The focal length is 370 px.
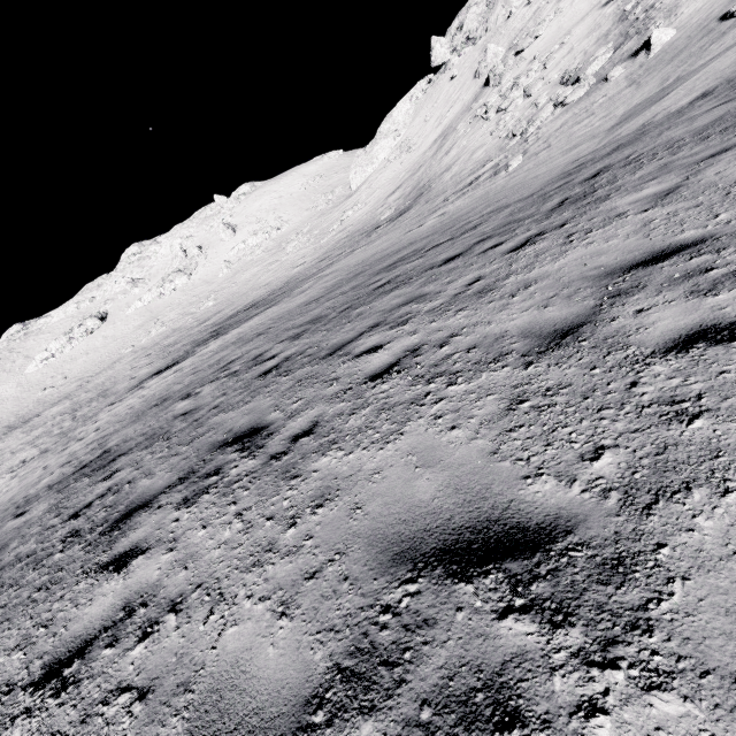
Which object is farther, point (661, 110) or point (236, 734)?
point (661, 110)

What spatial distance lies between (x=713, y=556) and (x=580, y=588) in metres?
0.57

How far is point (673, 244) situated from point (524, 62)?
33.3m

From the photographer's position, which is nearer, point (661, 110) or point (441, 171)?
point (661, 110)

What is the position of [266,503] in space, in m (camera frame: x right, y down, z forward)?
(-1.00, 1.33, 3.61)

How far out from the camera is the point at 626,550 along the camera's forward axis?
179 cm

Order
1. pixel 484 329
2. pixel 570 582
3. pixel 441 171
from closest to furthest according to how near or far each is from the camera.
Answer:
pixel 570 582 < pixel 484 329 < pixel 441 171

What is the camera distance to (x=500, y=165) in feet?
65.5

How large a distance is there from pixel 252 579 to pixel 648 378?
330 centimetres

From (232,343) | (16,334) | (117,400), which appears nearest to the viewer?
(232,343)

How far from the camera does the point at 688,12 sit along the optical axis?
629 inches

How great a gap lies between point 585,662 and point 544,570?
41 centimetres

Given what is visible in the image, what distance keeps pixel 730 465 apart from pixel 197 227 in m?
79.1

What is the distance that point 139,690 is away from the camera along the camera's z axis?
94.9 inches

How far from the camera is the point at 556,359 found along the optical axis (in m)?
3.43

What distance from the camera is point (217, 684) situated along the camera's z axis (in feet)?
7.15

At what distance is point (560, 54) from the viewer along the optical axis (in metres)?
24.1

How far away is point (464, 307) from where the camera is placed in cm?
573

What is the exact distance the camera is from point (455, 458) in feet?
9.53

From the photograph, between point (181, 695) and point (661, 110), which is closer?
point (181, 695)

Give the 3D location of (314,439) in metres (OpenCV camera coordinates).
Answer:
(-0.62, 0.84, 4.29)

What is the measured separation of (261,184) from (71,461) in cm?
6971

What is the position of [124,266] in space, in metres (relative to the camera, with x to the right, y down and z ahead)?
(-45.40, -19.00, 68.69)
